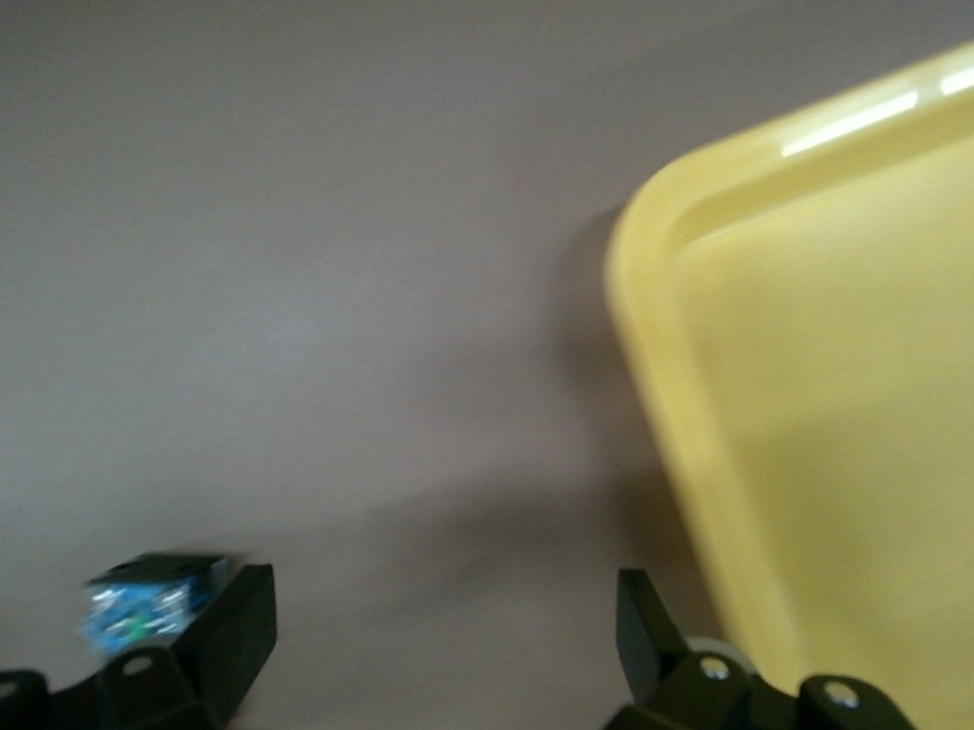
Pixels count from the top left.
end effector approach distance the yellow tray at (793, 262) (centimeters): 5.0
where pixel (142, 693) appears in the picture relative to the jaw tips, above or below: below
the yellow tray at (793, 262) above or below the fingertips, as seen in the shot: above
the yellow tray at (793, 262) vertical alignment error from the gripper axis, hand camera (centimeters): 9.1 up
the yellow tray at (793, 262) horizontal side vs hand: right
